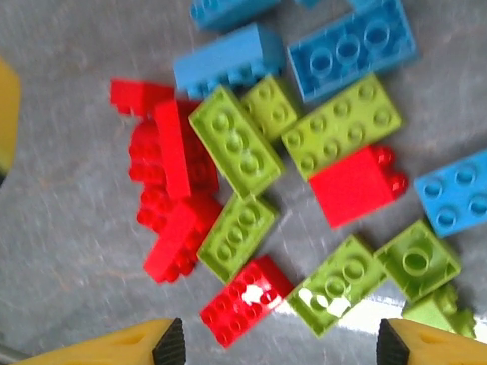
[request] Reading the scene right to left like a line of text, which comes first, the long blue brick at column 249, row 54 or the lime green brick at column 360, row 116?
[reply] the lime green brick
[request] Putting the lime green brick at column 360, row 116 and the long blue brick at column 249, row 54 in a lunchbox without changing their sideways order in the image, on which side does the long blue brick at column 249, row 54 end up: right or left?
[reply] left
